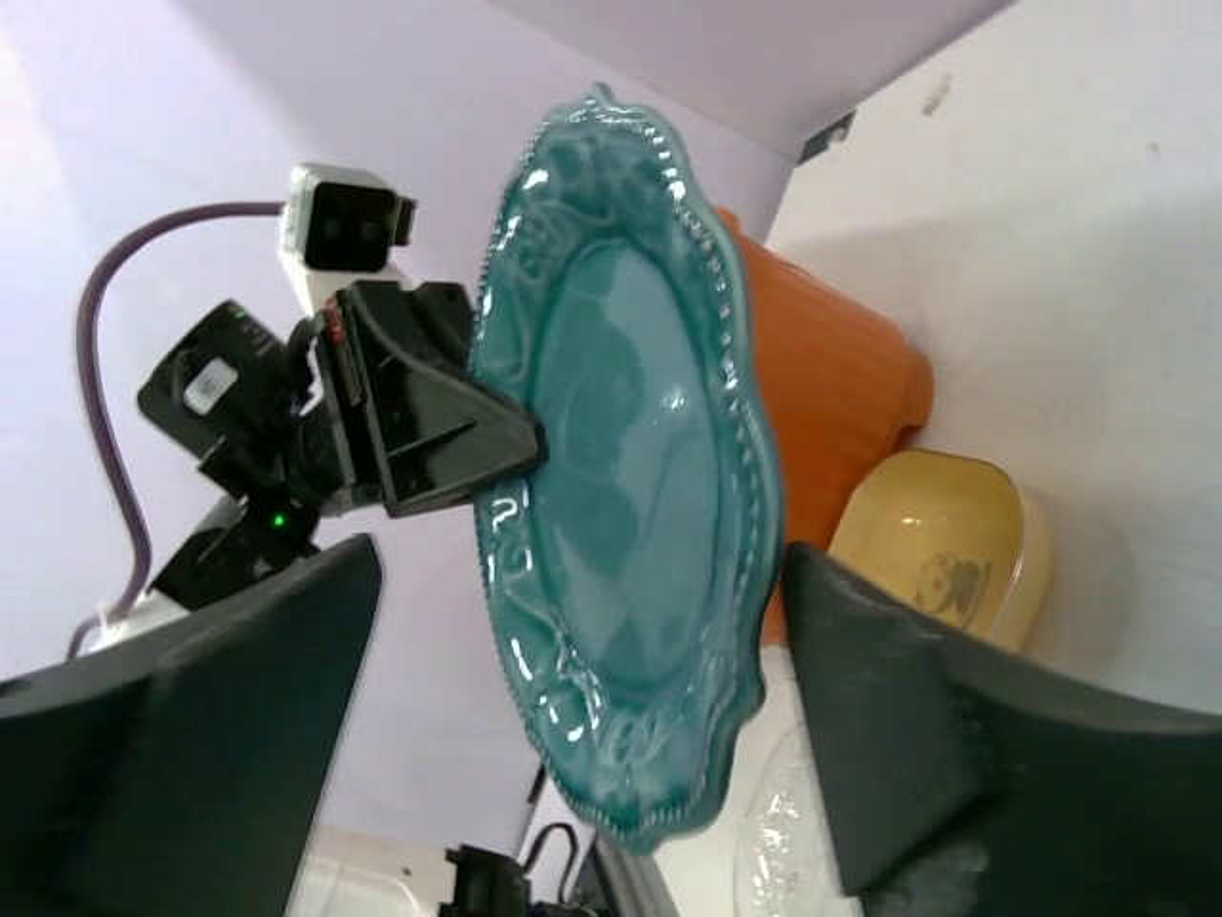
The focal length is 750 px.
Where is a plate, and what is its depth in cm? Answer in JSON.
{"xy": [631, 558], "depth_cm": 22.5}
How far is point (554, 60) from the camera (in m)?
0.820
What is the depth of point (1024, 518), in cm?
31.8
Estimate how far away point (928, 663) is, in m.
0.085
